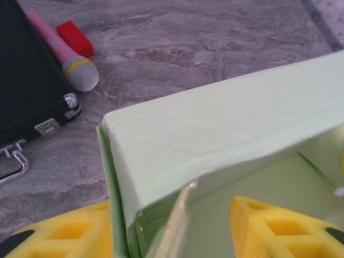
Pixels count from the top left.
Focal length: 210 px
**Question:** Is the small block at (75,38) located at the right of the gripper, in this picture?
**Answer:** no

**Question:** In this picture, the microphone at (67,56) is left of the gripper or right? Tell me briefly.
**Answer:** Left!

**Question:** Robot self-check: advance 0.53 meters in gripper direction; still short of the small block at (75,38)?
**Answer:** no

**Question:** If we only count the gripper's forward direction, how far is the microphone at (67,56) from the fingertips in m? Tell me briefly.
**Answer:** Around 0.276 meters forward.

